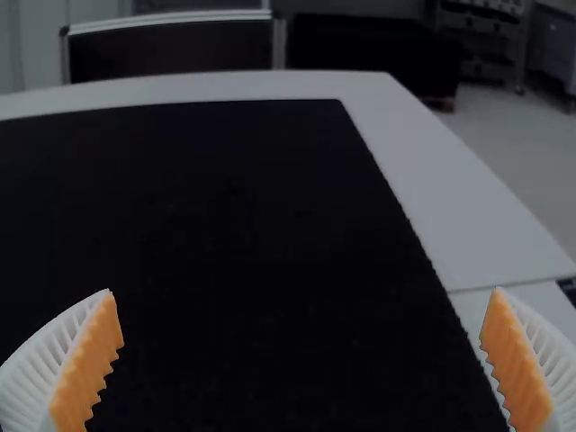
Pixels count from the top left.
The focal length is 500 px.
Less than 94 cm between the lens and the spot at x=194, y=21?
no
Less than 100 cm between the lens and the spot at x=457, y=117?
no
Less than 30 cm between the lens and the spot at x=254, y=150?
no
Less than 140 cm between the lens and the spot at x=304, y=109?
yes
